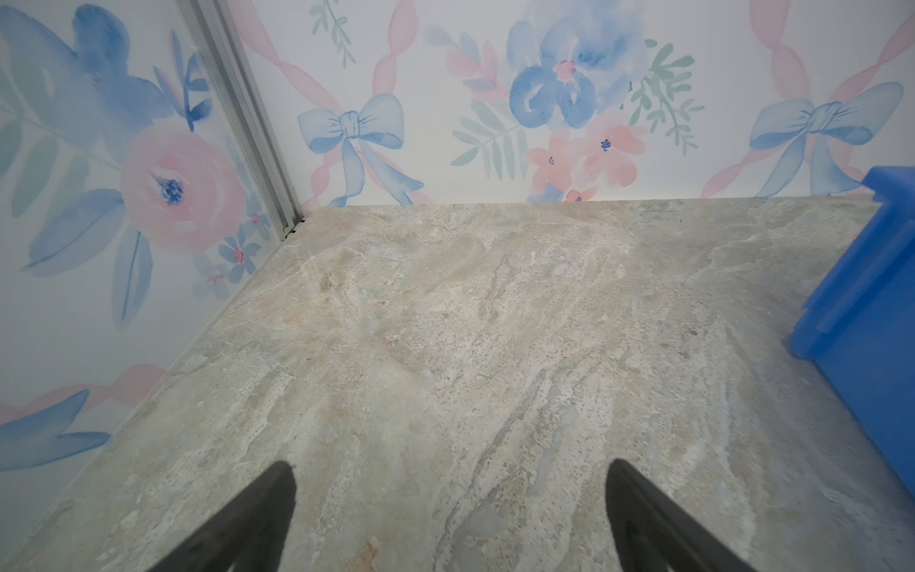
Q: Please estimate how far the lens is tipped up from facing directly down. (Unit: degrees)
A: Approximately 52°
